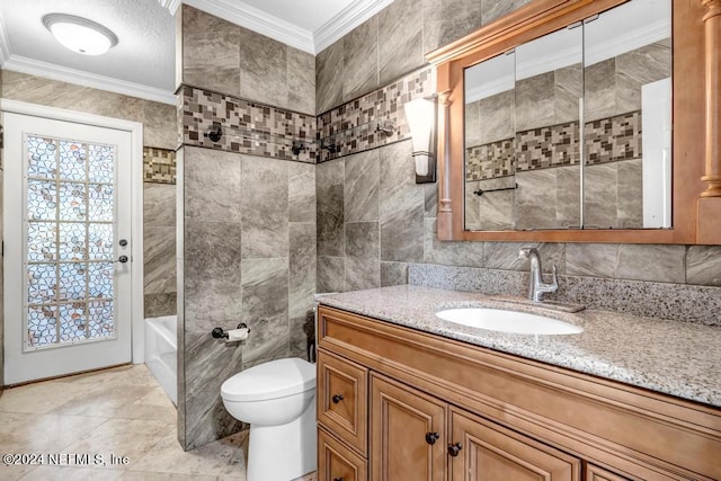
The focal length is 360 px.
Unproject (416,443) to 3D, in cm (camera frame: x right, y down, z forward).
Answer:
(17, 61, 107)

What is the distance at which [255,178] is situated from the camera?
2197 millimetres

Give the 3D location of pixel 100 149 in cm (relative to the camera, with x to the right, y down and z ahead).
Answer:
(-223, -78, 306)

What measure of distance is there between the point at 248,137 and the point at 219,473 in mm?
1835

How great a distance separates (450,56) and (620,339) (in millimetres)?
1339

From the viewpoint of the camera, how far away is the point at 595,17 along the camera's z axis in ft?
3.98

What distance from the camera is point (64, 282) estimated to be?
2912mm

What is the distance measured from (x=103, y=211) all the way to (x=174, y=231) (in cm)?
57

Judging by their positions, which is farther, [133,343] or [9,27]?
[133,343]

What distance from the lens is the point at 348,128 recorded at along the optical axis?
2.21 meters

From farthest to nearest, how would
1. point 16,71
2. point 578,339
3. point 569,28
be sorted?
point 16,71, point 569,28, point 578,339

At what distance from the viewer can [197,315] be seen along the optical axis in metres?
1.98

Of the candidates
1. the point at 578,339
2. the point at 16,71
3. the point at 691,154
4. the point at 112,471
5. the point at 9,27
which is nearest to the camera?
the point at 578,339

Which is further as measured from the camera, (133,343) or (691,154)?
(133,343)

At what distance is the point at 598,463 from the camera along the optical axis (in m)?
0.71

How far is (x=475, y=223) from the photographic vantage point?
157 cm

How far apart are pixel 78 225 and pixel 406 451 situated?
126 inches

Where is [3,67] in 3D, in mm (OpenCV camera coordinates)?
(-2692, -1310, 2686)

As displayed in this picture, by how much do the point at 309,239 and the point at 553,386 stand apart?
1.89 metres

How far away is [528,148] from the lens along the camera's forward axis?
141 cm

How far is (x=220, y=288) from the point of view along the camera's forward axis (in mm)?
2059

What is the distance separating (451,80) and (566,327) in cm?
115

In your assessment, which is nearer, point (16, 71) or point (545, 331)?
point (545, 331)
